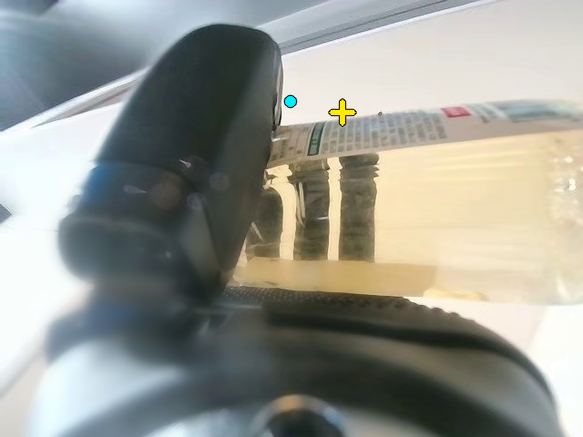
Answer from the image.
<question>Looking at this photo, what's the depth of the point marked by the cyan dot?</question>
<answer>12.9 inches</answer>
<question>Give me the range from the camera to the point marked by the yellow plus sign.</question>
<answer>12.3 inches</answer>
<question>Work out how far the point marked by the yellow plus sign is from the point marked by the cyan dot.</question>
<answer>2.5 inches</answer>
